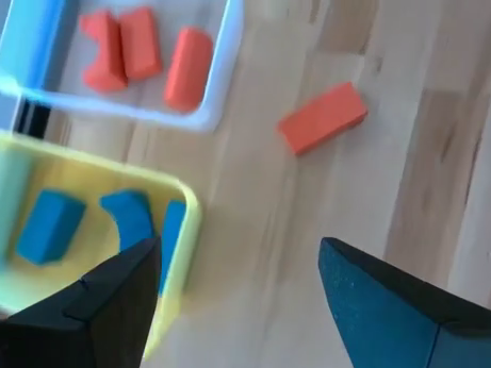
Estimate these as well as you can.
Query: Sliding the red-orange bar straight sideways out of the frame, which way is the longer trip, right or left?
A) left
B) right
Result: A)
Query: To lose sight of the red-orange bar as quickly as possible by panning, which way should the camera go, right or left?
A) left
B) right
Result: A)
